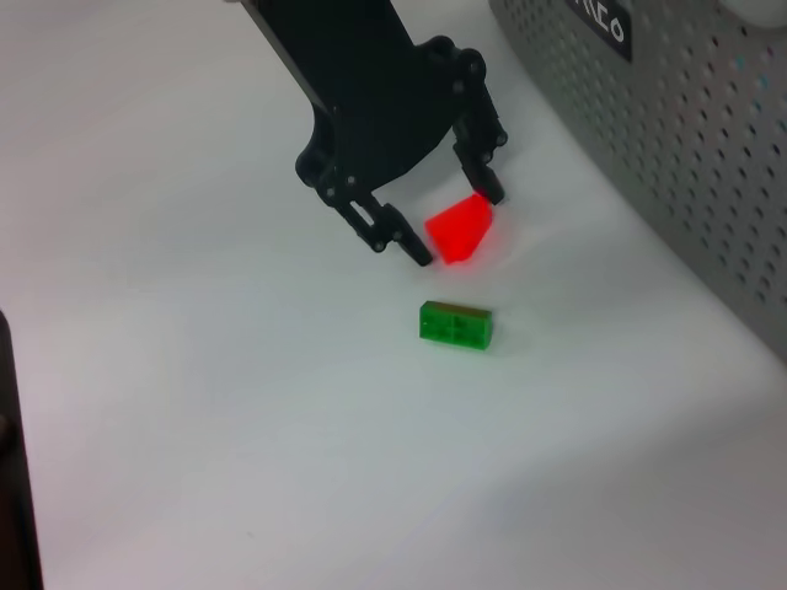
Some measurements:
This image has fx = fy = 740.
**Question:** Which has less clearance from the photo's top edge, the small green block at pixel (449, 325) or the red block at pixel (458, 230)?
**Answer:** the red block

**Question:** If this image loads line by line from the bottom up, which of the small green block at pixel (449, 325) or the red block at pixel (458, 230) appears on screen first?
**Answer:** the small green block

